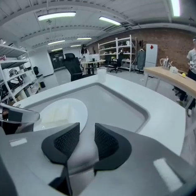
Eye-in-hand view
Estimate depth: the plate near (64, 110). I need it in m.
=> 0.144 metres
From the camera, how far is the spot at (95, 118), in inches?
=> 5.6 inches
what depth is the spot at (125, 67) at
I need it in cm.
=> 331.4 centimetres
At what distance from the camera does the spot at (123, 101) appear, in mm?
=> 182 millimetres
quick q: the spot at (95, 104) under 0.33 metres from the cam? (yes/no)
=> yes
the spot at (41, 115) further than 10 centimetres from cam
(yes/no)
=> yes
